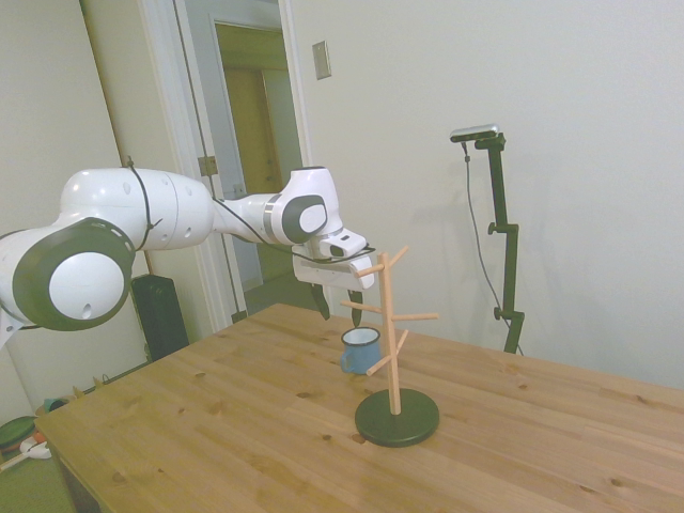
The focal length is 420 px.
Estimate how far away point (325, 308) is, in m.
0.956
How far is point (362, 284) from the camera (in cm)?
83.2
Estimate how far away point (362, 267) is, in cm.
82.3
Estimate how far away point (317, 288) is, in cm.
93.6
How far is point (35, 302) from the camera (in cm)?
39.5
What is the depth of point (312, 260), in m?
0.899
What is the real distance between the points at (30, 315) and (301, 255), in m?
0.552
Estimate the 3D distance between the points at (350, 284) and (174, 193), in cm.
40.9
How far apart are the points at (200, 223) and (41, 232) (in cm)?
18.2
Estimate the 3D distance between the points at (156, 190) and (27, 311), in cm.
19.6
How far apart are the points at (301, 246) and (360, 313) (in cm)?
19.4
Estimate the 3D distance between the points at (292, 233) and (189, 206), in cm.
21.5
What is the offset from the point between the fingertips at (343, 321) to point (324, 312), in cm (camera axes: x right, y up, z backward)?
-4.4, 1.7, -1.2
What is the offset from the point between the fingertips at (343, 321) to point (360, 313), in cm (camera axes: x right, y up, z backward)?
3.7, 2.2, 3.8
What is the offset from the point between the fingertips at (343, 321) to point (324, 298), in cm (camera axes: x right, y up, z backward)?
-4.3, 5.0, -0.6
